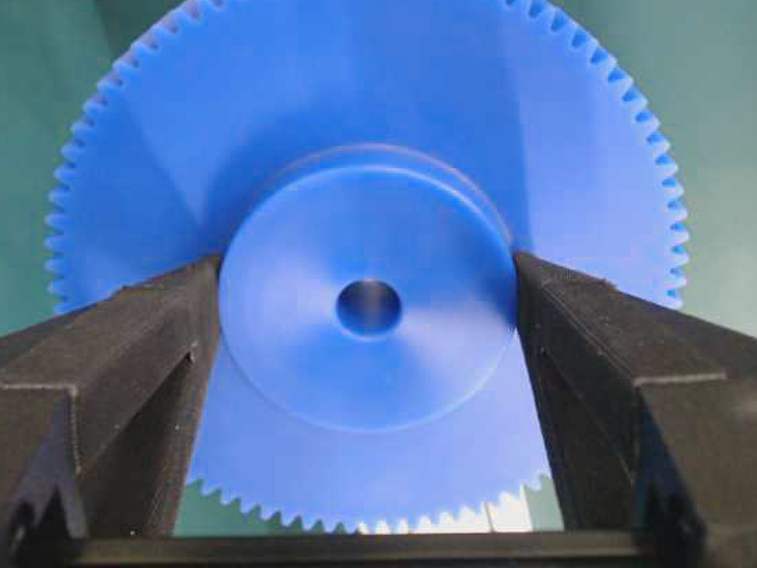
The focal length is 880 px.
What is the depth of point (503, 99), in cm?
15.8
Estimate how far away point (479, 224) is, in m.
0.152
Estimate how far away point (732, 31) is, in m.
0.275
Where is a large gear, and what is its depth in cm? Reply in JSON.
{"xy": [370, 129], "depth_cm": 16.0}
